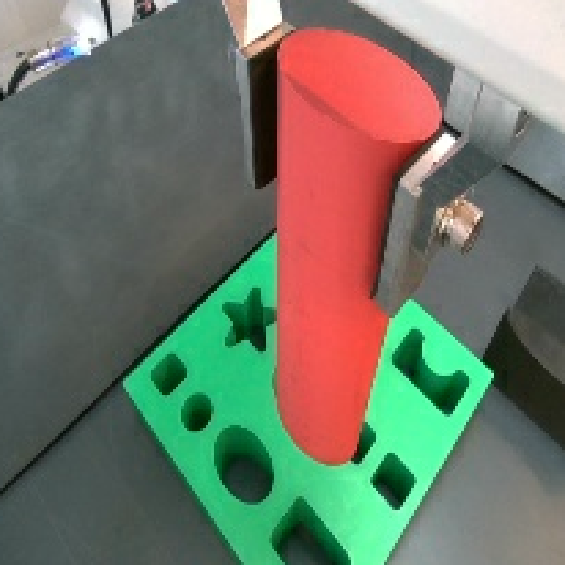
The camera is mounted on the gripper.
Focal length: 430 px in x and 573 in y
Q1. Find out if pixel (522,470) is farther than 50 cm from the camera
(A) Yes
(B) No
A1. (B) No

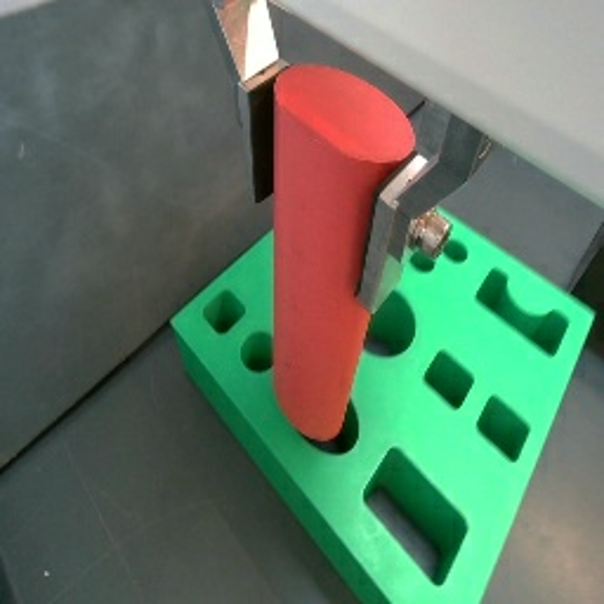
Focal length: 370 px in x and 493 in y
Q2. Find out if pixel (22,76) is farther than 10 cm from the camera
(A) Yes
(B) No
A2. (A) Yes

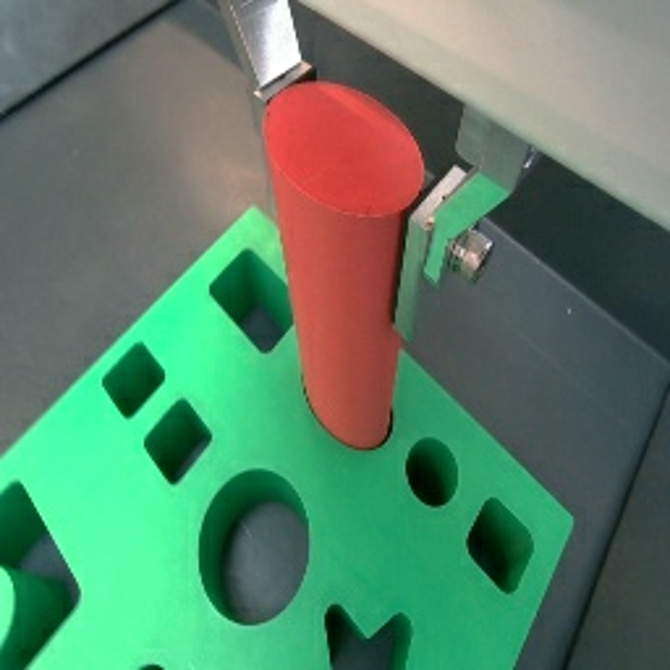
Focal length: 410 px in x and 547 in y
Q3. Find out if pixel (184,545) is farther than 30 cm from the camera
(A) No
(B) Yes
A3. (A) No

